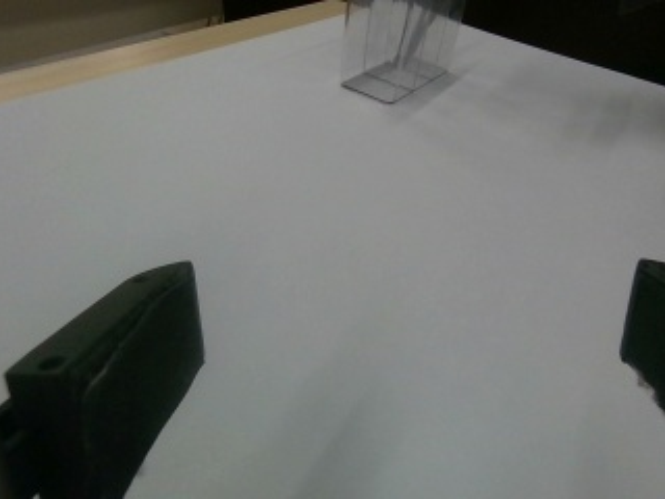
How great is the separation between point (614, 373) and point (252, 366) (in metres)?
0.174

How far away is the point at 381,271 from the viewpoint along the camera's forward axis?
0.820 ft

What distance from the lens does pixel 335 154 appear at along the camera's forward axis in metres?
0.335

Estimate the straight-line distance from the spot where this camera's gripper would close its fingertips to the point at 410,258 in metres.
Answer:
0.150

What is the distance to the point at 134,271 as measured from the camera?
0.235 m

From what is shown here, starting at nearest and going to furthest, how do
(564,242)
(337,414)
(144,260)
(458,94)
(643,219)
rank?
(337,414) < (144,260) < (564,242) < (643,219) < (458,94)

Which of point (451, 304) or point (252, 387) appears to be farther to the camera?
point (451, 304)

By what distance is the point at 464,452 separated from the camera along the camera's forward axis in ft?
0.585

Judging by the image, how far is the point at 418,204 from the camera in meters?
0.299

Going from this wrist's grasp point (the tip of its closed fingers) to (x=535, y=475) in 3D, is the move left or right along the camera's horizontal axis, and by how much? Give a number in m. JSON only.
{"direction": "right", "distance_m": 0.063}

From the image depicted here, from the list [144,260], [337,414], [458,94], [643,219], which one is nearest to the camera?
[337,414]

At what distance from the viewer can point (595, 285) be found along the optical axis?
256mm

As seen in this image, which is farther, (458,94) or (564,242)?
(458,94)

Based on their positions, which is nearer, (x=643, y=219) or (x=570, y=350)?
(x=570, y=350)

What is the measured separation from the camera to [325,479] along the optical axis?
167mm

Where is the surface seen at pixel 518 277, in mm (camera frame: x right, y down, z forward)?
(109, 16, 256)

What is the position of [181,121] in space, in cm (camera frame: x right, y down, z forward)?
(-11.3, -9.7, 35.0)

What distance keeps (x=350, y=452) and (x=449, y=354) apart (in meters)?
0.068

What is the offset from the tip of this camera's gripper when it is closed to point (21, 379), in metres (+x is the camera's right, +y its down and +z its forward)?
(-0.056, 0.008, -0.056)

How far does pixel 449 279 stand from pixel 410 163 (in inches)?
4.69

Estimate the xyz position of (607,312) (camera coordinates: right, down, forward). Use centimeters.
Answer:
(15.4, 3.6, 24.0)

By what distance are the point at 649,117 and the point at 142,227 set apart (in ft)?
1.612

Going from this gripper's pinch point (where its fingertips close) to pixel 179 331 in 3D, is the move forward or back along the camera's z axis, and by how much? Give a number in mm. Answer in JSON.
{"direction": "back", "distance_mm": 32}

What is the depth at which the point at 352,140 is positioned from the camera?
1.162 ft

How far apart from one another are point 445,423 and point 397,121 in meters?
0.270

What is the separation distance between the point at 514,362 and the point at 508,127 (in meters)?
0.257

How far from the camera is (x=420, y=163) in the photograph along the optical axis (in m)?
0.337
